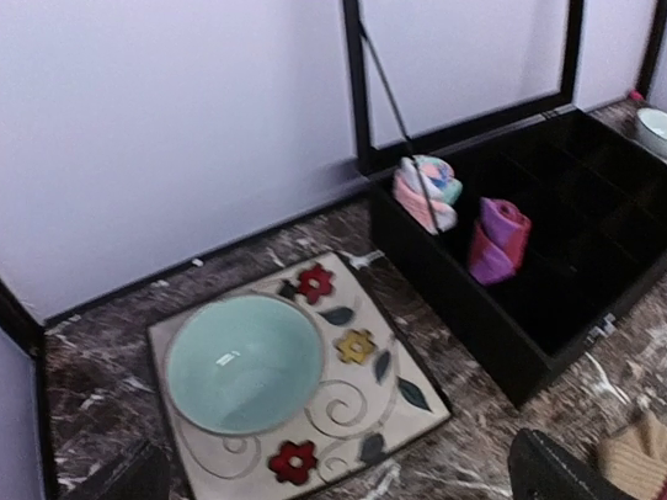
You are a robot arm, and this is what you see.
For this image, determine the depth of the spot at (207,238). Round it.

19 inches, roughly.

Which would the camera see as farther away: the spot at (110,225) or the spot at (364,436)?

The more distant is the spot at (110,225).

Would you say the spot at (507,152) or the spot at (0,471) is farther from the camera?

The spot at (507,152), it's more distant.

